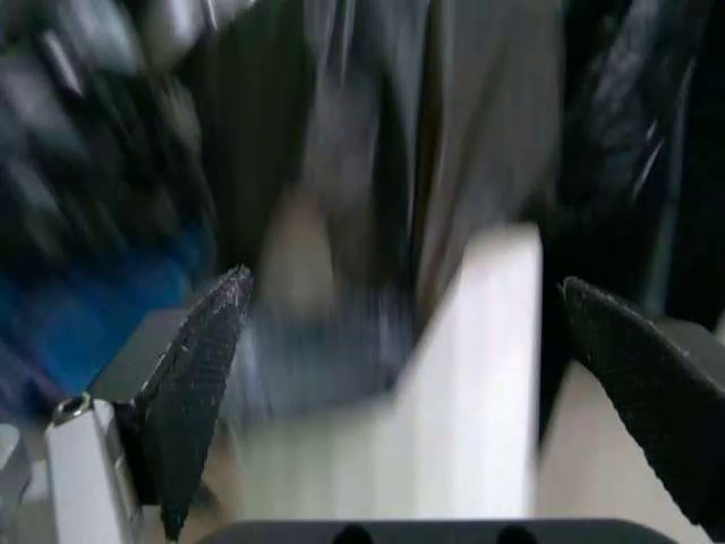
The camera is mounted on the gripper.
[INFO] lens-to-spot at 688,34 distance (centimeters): 34.0
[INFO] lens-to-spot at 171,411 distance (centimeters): 7.5
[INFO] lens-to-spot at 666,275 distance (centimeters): 34.2
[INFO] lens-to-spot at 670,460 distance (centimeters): 8.2
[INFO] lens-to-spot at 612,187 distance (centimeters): 37.1
